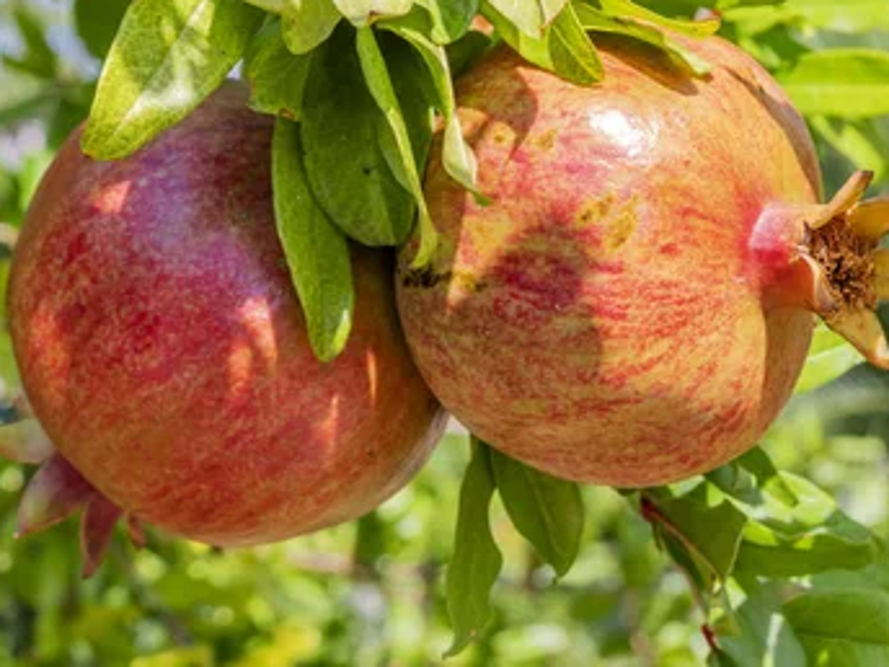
[request] What distance is the green leaf at (x=192, y=9) from the camera at? Give it in m.
[reply] about 0.464m
[request] Camera distance of the pomegranate crown at (x=859, y=262)? Give it in m.
[reply] about 0.494m
[request] From where this photo was taken, how far away is the spot at pixel (x=99, y=177)? Give it in m.
[reply] about 0.531m
[request] Between the pomegranate crown at (x=859, y=262) and the green leaf at (x=192, y=9), how far is it? Give it in m.
[reply] about 0.151m
[request] Give me the depth of the spot at pixel (x=83, y=262). Give it in m.
[reply] about 0.524m
[request] Is the ripe pomegranate at (x=642, y=262) at less than 0.19m from the camera? Answer yes or no.
[reply] no
[request] Is the spot at pixel (x=360, y=174) less than 0.9m from the camera? Answer yes or no.
[reply] yes
